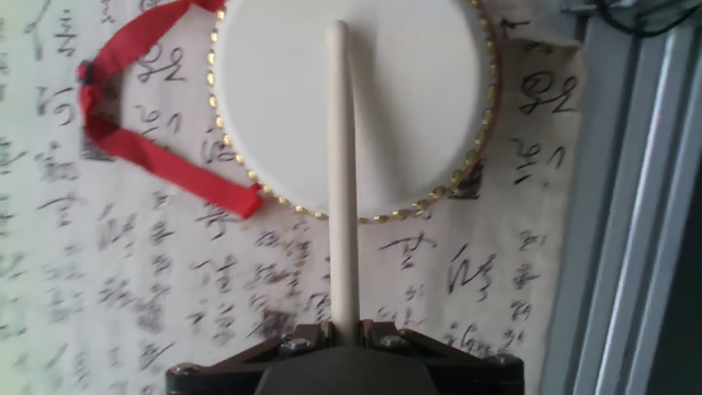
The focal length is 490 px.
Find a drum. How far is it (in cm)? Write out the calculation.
Position in the image: (422, 51)
Endpoints: (215, 111), (496, 111)
Size in pixels = 496 - 215 = 281 px
Real size ~ 15.9 cm
Distance from the camera = focal length * real size / size in pixels = 490 * 15.9 / 281 = 27.7 cm
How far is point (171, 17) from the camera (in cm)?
39.3
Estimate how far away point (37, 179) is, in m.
0.438
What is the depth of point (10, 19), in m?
0.413
